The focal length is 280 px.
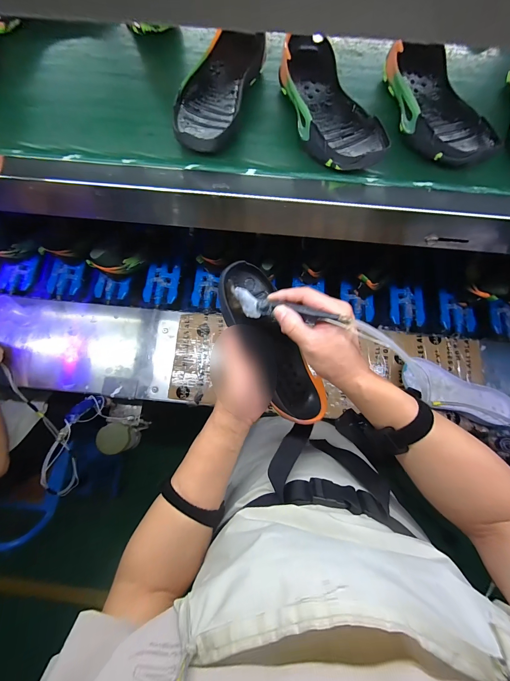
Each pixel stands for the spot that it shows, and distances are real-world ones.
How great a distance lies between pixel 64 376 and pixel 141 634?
2.186ft

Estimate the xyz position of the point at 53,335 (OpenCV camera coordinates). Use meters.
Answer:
(-0.541, -0.013, 0.744)

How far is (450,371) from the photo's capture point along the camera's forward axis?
2.380ft

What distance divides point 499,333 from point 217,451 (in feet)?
2.948

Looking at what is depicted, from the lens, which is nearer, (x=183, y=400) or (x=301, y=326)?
(x=301, y=326)

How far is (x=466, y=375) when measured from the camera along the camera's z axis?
28.59 inches

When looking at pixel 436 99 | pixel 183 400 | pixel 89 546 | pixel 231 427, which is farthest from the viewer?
pixel 89 546

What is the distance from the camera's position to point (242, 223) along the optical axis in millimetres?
831

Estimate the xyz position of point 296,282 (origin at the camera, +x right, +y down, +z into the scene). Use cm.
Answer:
(12.1, -17.1, 81.6)

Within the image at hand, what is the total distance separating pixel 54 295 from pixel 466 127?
99.0 centimetres

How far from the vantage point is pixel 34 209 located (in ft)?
2.726

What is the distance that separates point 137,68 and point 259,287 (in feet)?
1.393

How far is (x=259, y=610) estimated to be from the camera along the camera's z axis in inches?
7.08

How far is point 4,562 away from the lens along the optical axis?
3.159 ft

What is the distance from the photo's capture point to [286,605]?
17.8cm

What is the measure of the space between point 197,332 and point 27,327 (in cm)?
46.9

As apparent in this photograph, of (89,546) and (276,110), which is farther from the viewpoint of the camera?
(89,546)

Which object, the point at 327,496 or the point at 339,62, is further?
the point at 339,62

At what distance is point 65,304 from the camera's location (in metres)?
0.779

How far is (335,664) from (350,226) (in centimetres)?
85.8

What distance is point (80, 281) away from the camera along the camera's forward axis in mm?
823

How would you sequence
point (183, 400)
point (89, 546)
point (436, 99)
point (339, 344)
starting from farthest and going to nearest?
point (89, 546)
point (183, 400)
point (436, 99)
point (339, 344)

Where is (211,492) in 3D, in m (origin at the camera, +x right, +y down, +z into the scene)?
(-0.057, 0.196, 0.359)
